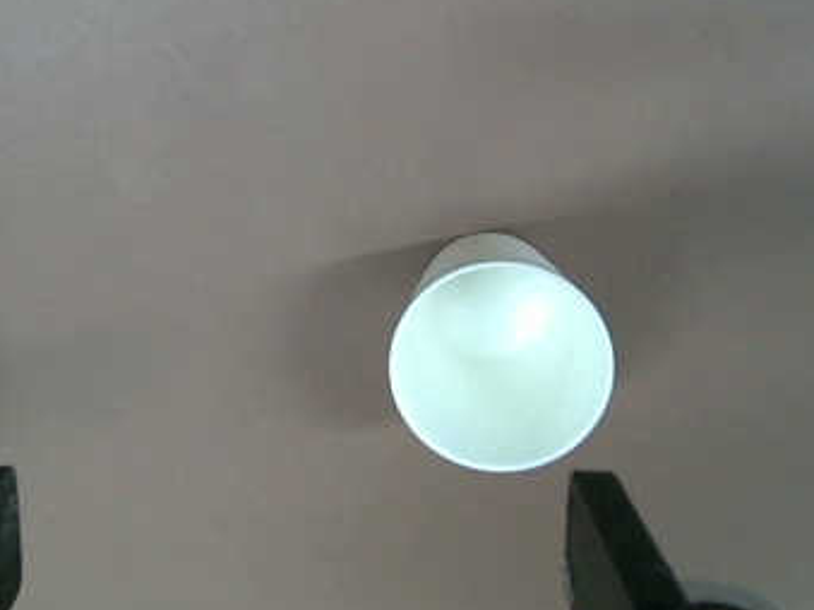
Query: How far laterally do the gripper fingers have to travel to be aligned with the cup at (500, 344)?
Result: 3.0 inches right
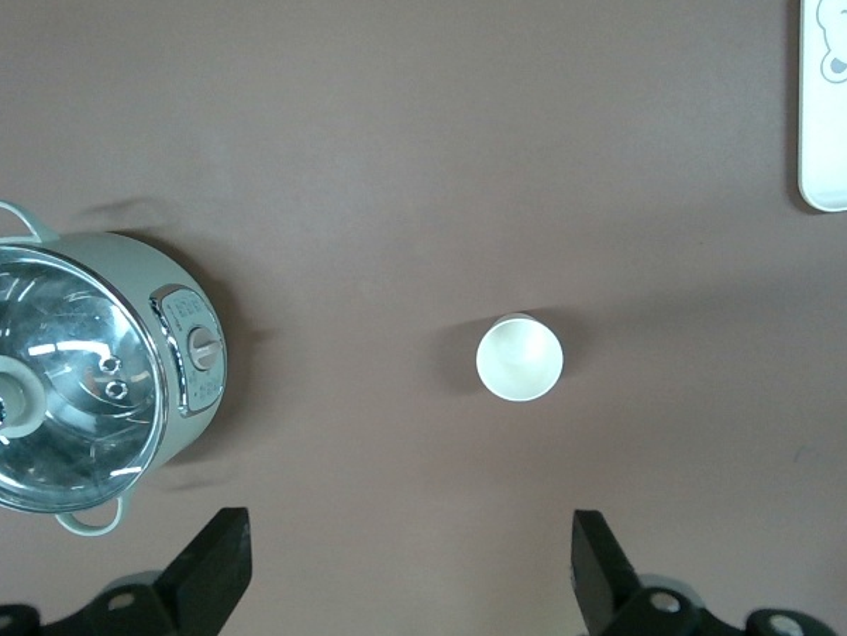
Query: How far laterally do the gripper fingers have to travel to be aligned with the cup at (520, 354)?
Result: 3.3 inches right
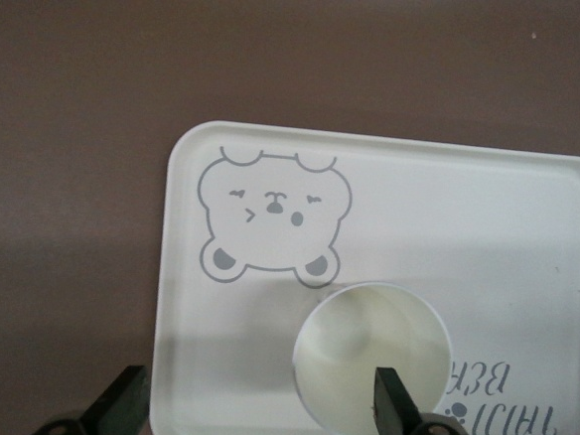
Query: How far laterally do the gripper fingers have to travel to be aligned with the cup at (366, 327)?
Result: 2.6 inches right
